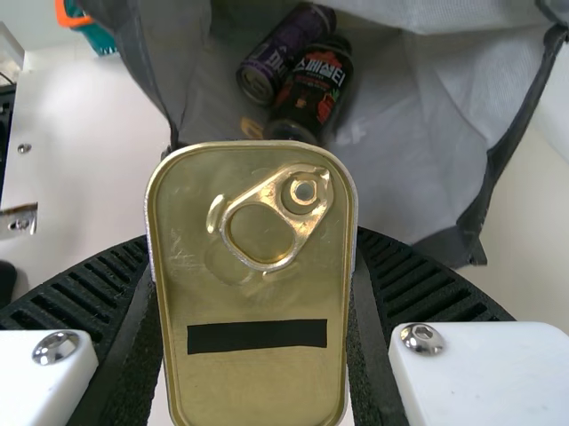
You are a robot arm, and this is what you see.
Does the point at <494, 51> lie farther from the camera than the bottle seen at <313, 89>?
No.
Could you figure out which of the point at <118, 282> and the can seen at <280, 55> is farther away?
Of the point at <118, 282> and the can seen at <280, 55>, the more distant from the viewpoint is the can seen at <280, 55>.
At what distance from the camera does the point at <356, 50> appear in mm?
The point at <356, 50> lies at roughly 446 mm from the camera.
